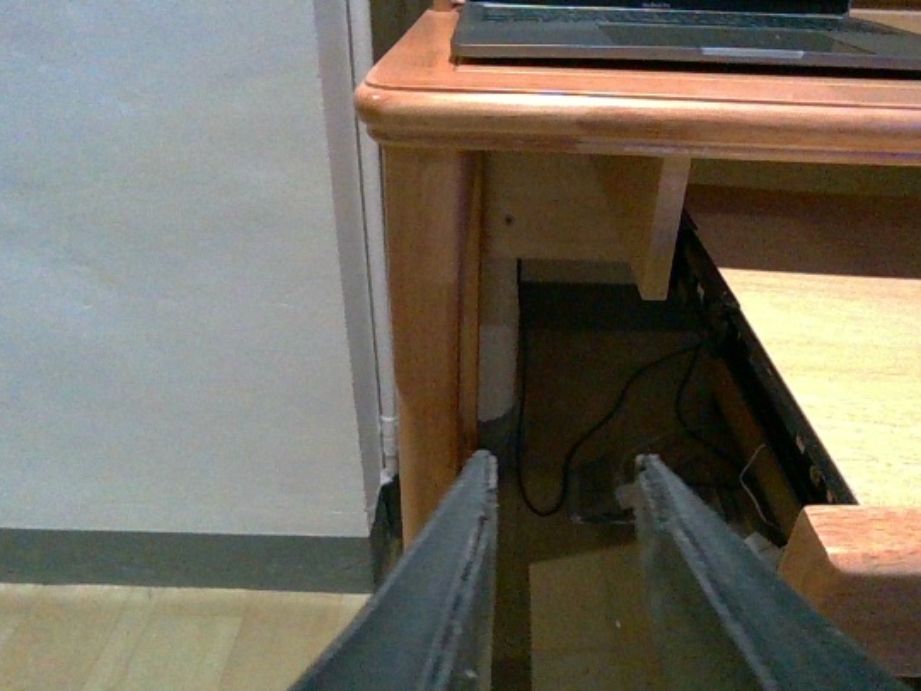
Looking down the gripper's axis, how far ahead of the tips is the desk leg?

approximately 9.3 inches

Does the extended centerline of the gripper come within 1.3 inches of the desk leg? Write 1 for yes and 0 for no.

0

